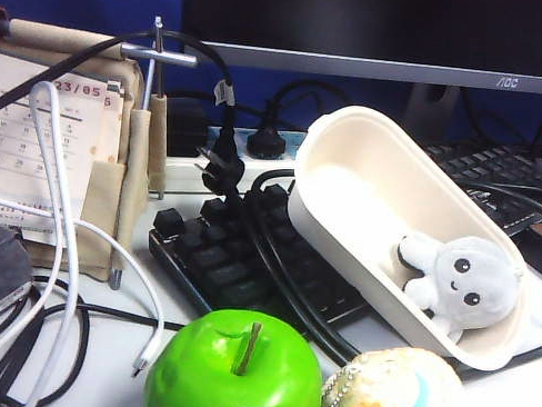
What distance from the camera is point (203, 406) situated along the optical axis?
0.198 m

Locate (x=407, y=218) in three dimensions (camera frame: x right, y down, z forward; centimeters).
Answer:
(10.0, 1.1, 36.4)

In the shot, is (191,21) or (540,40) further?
(540,40)

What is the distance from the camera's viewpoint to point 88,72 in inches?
13.20

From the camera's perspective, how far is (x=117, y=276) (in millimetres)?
353

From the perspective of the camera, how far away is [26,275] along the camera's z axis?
31.3 cm

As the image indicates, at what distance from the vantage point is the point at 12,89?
30.5 centimetres

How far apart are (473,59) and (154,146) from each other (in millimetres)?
300

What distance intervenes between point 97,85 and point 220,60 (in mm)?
94

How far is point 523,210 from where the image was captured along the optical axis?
0.472 metres

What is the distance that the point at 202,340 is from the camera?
22.2cm

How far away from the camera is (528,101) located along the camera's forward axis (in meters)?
0.690

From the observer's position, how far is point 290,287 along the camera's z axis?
31.4 cm

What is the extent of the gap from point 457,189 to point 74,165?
0.261 m

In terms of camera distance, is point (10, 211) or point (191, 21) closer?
point (10, 211)

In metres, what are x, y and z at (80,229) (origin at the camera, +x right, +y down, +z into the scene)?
(-0.127, 0.018, 0.346)

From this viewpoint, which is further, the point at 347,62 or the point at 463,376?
the point at 347,62

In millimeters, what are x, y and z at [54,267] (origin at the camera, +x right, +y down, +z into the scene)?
(-131, 39, 316)

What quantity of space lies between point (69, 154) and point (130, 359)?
0.454 ft

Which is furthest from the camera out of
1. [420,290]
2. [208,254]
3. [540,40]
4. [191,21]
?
[540,40]

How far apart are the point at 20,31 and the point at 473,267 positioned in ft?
1.051

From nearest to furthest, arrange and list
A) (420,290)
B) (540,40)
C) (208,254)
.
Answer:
(420,290)
(208,254)
(540,40)

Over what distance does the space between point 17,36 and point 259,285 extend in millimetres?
219
